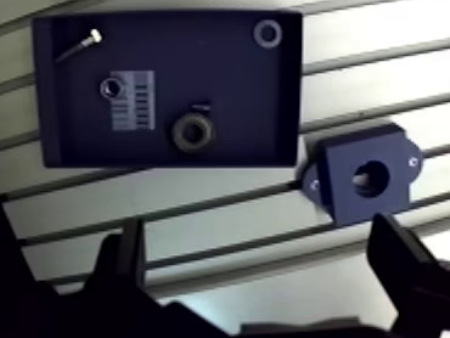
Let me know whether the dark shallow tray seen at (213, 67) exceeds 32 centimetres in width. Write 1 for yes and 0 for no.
0
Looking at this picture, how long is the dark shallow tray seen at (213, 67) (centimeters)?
Approximately 20.8 centimetres
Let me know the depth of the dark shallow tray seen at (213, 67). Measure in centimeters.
Approximately 37.1 centimetres
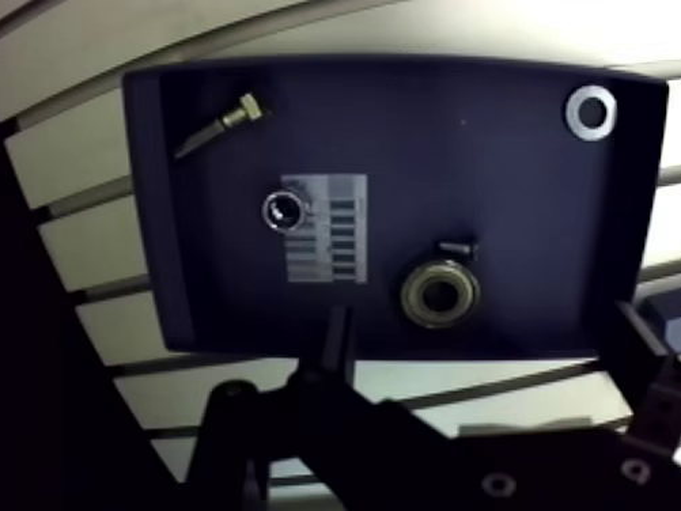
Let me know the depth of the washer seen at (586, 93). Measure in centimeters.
Approximately 19.4 centimetres
